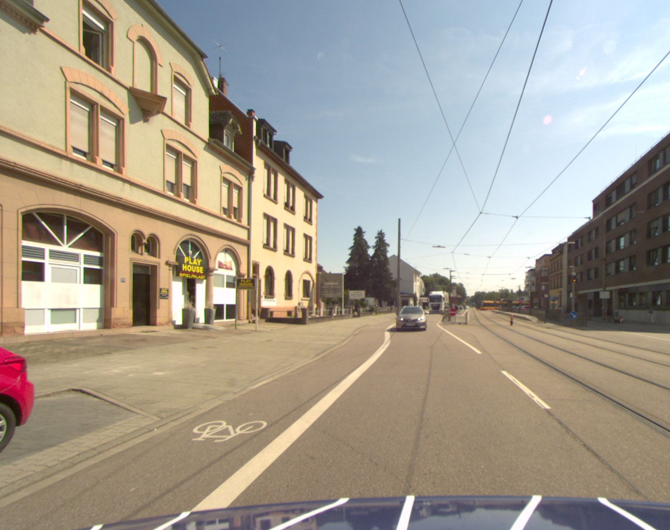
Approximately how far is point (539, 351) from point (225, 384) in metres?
10.2

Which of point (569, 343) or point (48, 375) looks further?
point (569, 343)

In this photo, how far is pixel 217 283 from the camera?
2133cm

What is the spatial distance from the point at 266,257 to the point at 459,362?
18.3 metres

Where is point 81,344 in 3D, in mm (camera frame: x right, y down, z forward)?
(-7508, 2545, 13105)

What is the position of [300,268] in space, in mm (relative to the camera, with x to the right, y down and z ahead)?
(-2424, 460, 31578)

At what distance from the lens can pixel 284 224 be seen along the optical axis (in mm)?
29072

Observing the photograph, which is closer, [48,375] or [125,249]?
[48,375]

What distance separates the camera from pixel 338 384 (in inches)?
309

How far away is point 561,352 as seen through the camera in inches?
442

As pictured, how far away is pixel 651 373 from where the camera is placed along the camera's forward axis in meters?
7.41

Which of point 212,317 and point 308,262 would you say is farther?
point 308,262

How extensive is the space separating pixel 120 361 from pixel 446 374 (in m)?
8.17

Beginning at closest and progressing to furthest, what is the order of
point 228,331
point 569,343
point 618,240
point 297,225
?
point 569,343
point 228,331
point 297,225
point 618,240

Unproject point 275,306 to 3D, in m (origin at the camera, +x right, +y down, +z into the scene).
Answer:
(-3.80, 3.00, 27.10)

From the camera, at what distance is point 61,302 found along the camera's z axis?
1373cm

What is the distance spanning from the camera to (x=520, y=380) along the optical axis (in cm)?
720

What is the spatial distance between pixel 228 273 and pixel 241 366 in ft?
42.1

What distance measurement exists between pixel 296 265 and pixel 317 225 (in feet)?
20.4

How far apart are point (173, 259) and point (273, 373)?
10.5m

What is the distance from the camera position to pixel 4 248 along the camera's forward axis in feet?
40.7

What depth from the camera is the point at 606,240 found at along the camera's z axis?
4487 cm

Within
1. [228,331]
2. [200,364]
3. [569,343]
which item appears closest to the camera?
[200,364]
